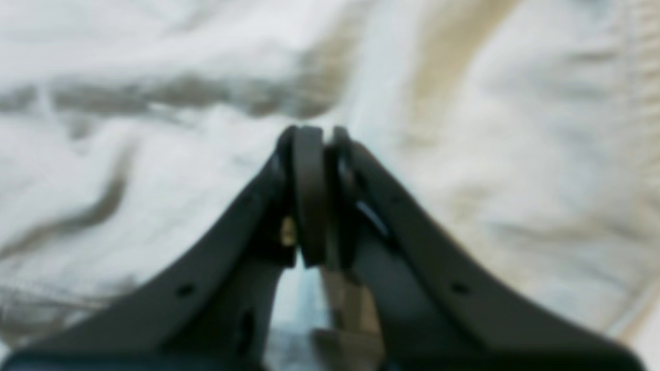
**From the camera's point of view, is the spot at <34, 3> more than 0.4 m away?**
No

